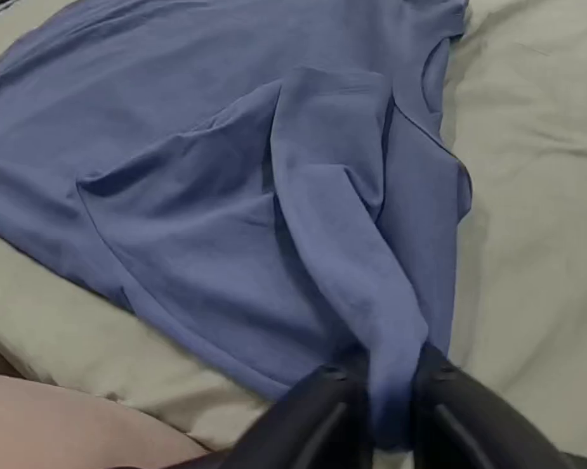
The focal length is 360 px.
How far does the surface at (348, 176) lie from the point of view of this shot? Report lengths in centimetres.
It's 15 centimetres away.
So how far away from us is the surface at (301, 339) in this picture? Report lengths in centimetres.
I'd say 12 centimetres.
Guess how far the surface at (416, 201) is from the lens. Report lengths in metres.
That's 0.14 metres.
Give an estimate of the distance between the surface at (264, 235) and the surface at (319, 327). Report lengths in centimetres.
About 5 centimetres.
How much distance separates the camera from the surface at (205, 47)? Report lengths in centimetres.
Depth: 28 centimetres.
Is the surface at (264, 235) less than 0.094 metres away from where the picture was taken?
Nope.
